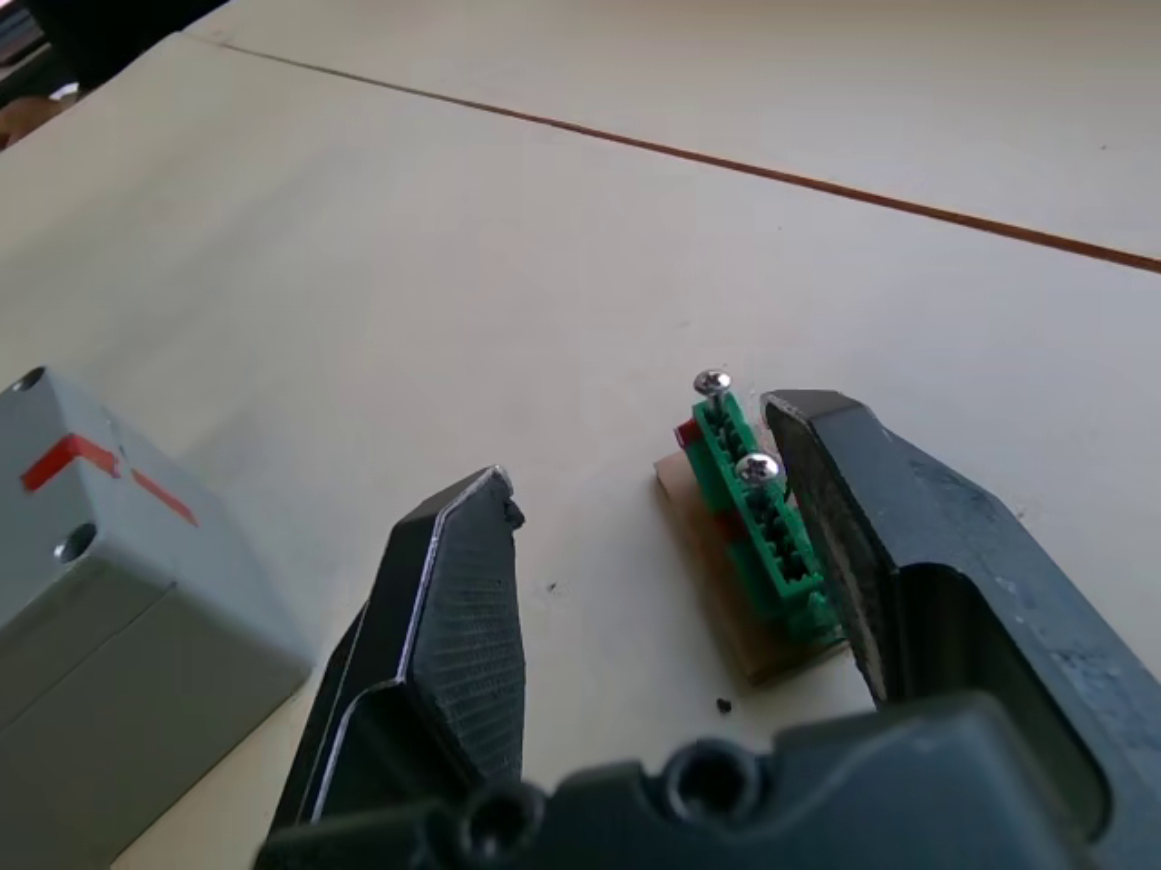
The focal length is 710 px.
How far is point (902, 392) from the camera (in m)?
0.137
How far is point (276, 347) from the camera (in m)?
0.215
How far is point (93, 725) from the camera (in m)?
0.109
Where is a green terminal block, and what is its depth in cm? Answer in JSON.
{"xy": [764, 533], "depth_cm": 10.8}
